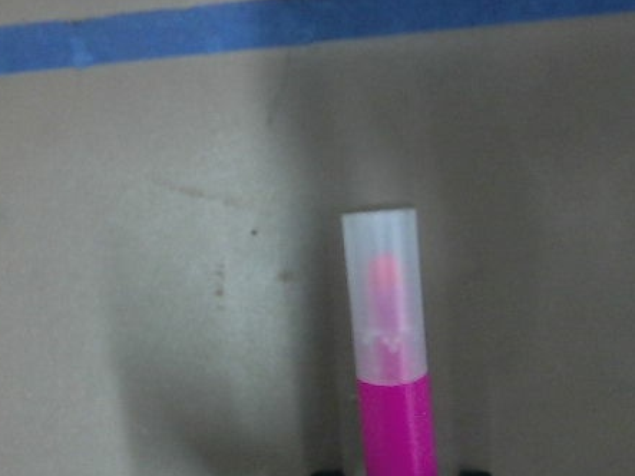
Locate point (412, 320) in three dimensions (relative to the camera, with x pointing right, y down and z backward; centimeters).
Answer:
(2.0, 1.8, -14.0)

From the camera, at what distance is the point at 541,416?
5.82 inches

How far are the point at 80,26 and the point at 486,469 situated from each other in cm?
13.3

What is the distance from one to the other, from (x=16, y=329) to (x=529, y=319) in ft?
0.378

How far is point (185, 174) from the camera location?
5.82 inches

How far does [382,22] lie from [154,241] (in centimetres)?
6.9

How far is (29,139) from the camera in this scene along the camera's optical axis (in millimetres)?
149

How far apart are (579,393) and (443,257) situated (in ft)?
0.146

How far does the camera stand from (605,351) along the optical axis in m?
0.146

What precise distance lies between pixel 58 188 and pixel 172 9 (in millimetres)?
46

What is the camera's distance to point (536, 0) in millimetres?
142

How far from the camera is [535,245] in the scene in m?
0.145

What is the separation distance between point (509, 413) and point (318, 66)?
88 millimetres

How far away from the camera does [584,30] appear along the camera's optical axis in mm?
142

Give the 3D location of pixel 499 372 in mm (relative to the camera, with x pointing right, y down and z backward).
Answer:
(41, 30, -148)

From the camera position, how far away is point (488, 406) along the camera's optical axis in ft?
0.487

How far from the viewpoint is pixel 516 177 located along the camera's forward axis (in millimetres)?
145

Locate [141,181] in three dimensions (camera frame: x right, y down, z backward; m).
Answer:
(-0.038, -0.012, -0.148)
